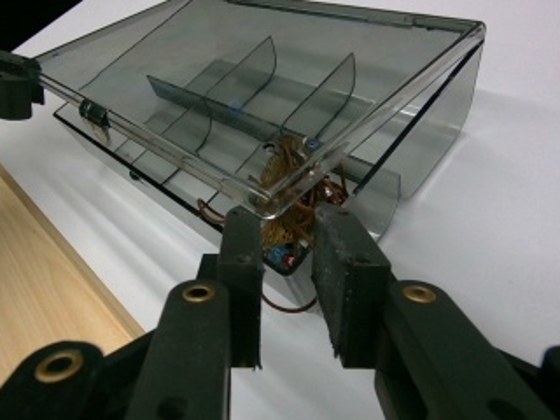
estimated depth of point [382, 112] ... 11.8 centimeters.
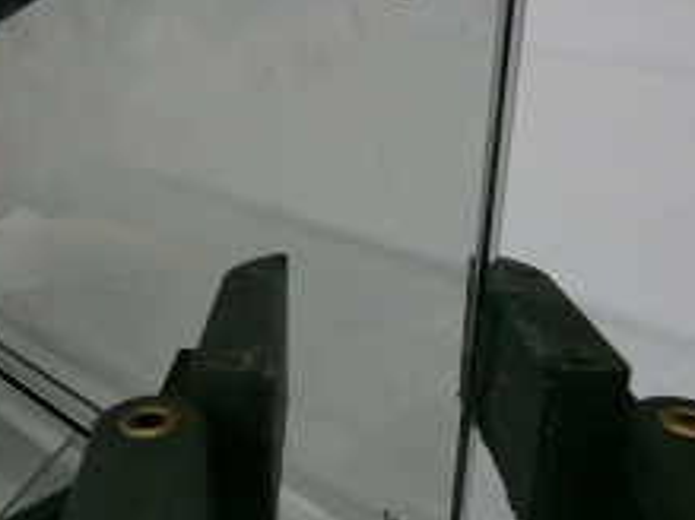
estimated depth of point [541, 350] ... 7.3 centimeters.
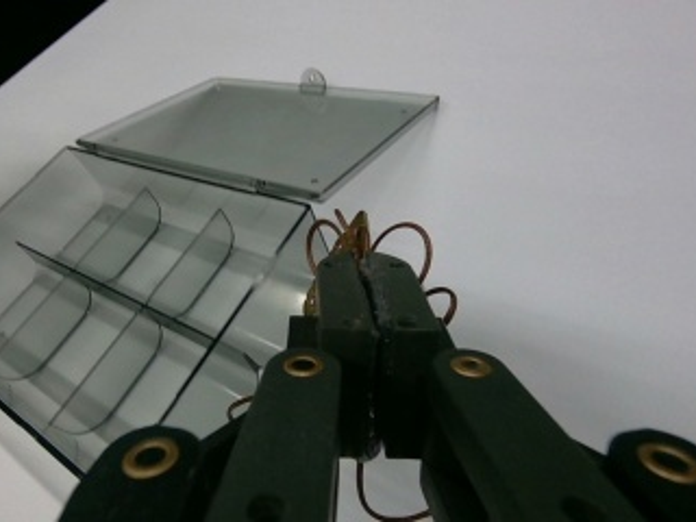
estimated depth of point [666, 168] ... 21.3 centimeters.
